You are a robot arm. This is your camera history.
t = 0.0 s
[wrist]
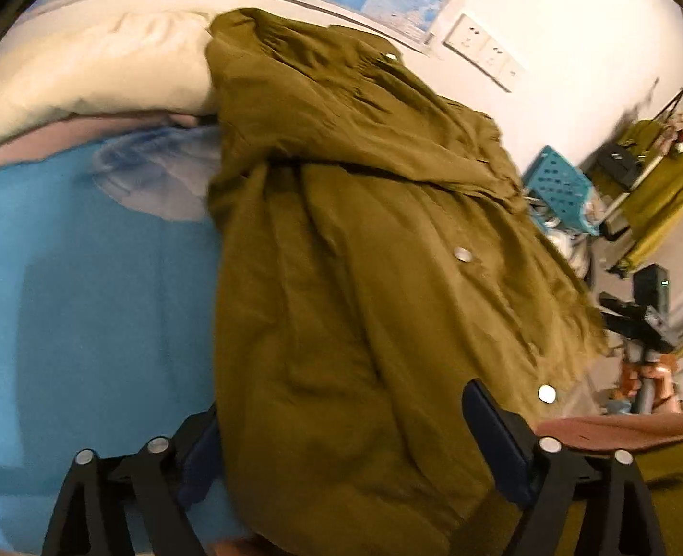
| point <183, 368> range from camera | 0.11 metres |
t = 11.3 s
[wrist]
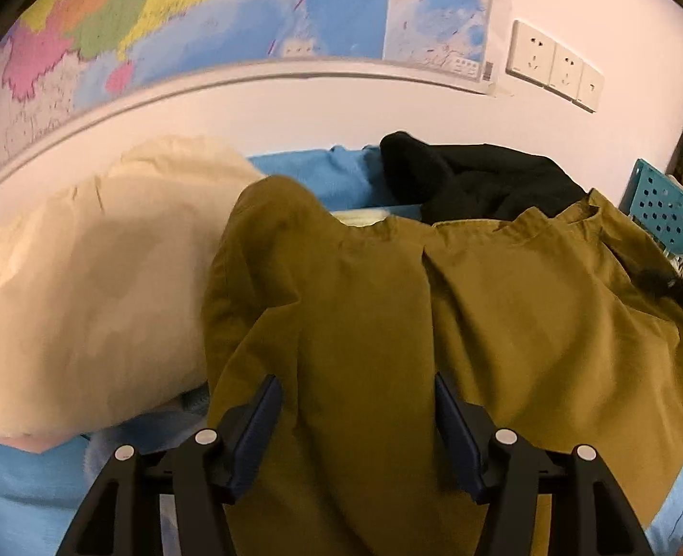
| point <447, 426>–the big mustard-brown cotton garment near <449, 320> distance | 0.07 metres |
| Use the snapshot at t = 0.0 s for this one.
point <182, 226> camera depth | 0.15 metres |
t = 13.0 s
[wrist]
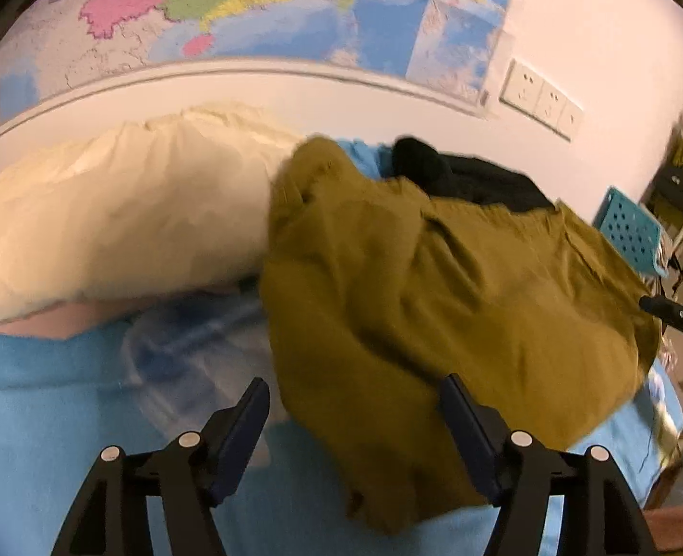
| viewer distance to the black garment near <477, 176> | 0.44 metres |
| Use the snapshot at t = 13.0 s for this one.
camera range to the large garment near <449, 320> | 0.17 metres |
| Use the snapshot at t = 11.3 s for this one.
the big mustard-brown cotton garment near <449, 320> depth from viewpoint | 0.15 metres |
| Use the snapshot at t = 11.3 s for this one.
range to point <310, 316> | 0.13 metres |
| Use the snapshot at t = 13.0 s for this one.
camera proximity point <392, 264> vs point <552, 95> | point <392, 264> |
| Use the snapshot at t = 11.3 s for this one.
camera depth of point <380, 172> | 0.34 metres |
